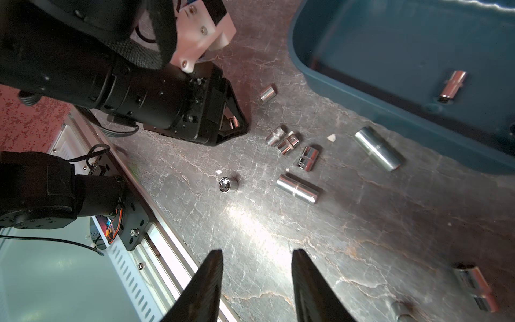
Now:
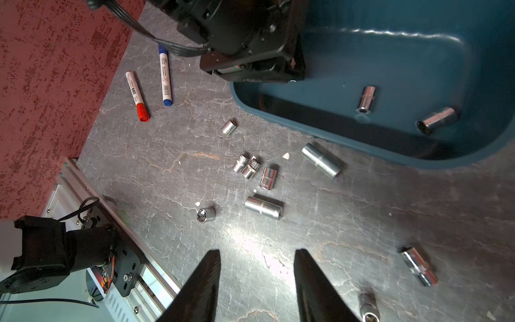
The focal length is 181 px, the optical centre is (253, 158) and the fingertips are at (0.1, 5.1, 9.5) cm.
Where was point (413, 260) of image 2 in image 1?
[472, 279]
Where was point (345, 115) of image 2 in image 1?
[412, 100]
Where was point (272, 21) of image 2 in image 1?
out of view
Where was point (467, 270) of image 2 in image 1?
out of view
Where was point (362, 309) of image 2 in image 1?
[400, 318]
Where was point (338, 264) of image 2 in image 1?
[374, 266]
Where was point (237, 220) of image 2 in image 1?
[262, 197]
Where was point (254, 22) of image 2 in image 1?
out of view
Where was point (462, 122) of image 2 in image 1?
out of view
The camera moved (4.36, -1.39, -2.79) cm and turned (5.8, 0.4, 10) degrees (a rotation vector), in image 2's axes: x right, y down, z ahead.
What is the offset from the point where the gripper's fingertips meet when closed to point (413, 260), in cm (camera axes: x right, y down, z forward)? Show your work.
In image 1: (472, 279)
Lens distortion: small
Corrected for the turn = (472, 279) rotated by (-5.8, -0.4, -10) degrees = (503, 262)
Shift in x = 503 - 413 = 90 px
Pixels from centre = 503 - 253 = 250 px
Depth = (focal length * move right - pixels from centre * move ahead) / shift = (181 * 4.36 - 250 * (-2.79)) / 90 = (789.16 - (-697.5)) / 90 = 1486.66 / 90 = 16.5 cm
Right of the camera ≈ 14.6 cm
Down from the camera ≈ 8.7 cm
Offset = (right, down, depth) - fingertips = (14.6, 8.7, 16.5) - (0.1, 5.1, 9.5) = (14.5, 3.6, 7.0) cm
Is that point where the fingertips would close? no
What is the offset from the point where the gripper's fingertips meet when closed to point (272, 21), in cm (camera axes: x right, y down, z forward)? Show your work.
In image 1: out of view, so can't triangulate
Estimated depth ≈ 12.9 cm
Right of the camera ≈ 1.4 cm
Down from the camera ≈ -9.1 cm
Offset = (right, down, depth) - fingertips = (1.4, -9.1, 12.9) - (0.1, 5.1, 9.5) = (1.3, -14.2, 3.4) cm
Is that point where the fingertips would close? no
